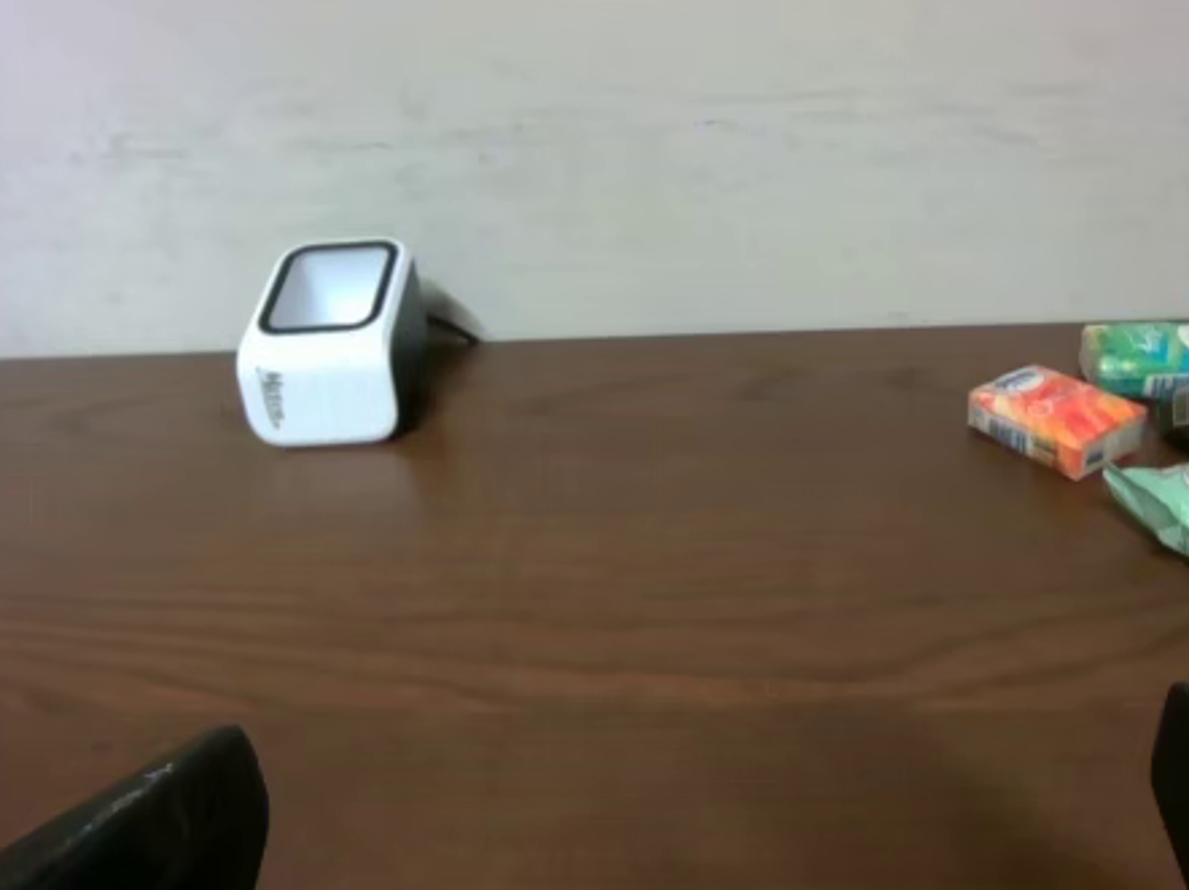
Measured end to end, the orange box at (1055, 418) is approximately 7.9 cm.
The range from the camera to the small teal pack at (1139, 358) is 47.4 cm.
